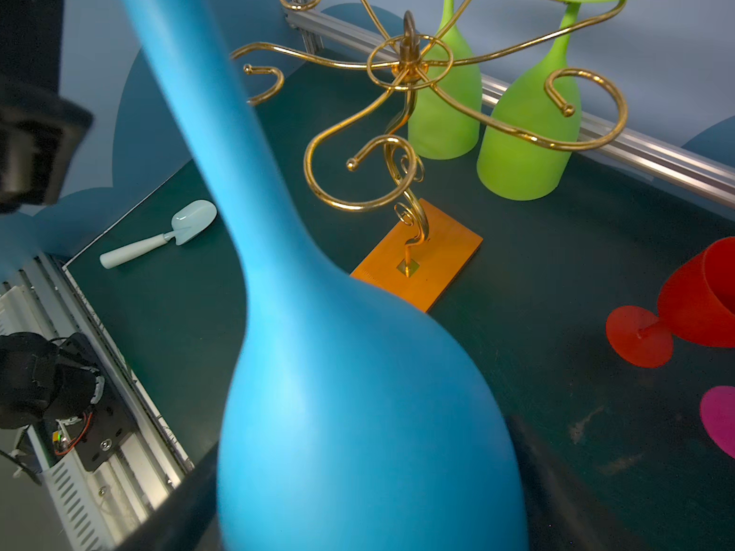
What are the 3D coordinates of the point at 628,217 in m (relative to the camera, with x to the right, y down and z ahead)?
(0.396, -0.083, 0.473)

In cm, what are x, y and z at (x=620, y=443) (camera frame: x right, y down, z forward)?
(28.8, 17.8, 37.3)

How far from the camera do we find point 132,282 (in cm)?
55.6

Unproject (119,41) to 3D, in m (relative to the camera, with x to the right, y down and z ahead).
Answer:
(-0.424, -0.375, 0.517)

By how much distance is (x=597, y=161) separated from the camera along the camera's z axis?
0.515 m

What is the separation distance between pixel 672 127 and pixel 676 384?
1.072 ft

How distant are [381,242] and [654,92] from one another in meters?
0.421

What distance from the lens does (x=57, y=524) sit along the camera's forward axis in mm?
430

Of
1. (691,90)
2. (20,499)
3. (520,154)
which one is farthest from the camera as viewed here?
(20,499)

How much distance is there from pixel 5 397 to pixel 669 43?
856mm

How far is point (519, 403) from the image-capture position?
40.2cm

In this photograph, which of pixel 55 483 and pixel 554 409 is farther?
pixel 55 483

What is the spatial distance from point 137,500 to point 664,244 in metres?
0.781

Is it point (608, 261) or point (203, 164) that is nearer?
point (203, 164)

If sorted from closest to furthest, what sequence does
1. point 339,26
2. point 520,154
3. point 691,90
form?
1. point 520,154
2. point 691,90
3. point 339,26

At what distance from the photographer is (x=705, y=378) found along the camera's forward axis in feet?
1.261

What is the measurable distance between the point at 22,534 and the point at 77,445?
10.2cm

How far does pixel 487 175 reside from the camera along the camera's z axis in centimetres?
31.6

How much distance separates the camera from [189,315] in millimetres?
515

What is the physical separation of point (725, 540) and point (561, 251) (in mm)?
319

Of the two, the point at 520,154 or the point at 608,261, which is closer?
the point at 520,154

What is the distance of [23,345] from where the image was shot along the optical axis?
37.7 centimetres

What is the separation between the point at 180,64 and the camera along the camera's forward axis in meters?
0.042
